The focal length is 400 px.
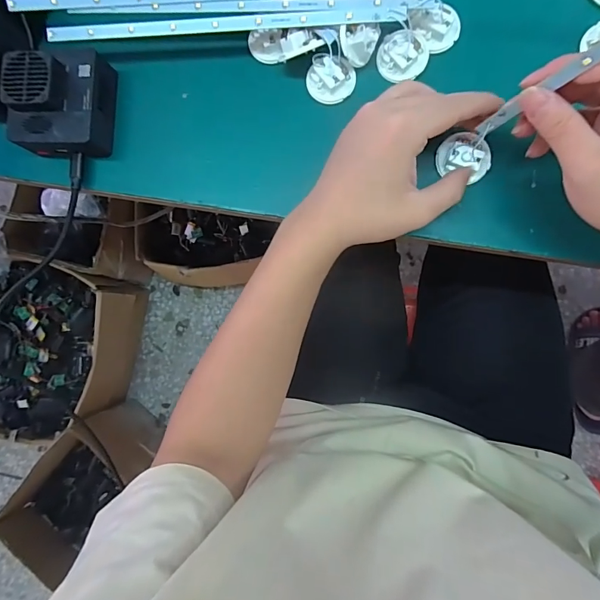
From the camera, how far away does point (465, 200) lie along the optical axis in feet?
0.991

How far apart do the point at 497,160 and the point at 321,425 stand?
11.18 inches

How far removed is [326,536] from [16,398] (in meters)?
0.877

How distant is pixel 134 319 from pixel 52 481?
408 millimetres

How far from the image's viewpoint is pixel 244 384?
11.88 inches

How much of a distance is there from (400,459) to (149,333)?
0.911 meters

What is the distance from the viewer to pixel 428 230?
0.304 m

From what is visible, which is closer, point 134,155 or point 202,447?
point 202,447

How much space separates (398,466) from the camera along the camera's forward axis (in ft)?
1.142

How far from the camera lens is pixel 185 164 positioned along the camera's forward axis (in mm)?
336

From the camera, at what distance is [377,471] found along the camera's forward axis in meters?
0.345

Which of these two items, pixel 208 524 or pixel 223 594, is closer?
pixel 223 594

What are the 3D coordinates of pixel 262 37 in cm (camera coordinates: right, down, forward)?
(-3.0, -20.8, 30.3)

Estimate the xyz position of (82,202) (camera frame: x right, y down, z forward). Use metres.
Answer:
(-0.461, -0.208, 0.830)

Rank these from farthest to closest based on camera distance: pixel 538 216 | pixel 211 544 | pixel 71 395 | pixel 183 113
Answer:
pixel 71 395 → pixel 183 113 → pixel 538 216 → pixel 211 544

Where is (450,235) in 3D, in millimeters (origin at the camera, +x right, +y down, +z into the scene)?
(116, -50, 303)

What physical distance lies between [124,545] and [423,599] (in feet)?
0.589

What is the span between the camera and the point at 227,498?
11.81 inches

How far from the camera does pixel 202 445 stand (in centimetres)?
29.9

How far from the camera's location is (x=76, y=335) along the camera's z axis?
90.8 cm

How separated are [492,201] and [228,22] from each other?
24.1 centimetres

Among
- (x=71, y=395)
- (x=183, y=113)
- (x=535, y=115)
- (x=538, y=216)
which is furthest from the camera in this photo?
(x=71, y=395)

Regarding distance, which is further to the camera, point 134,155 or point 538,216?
point 134,155
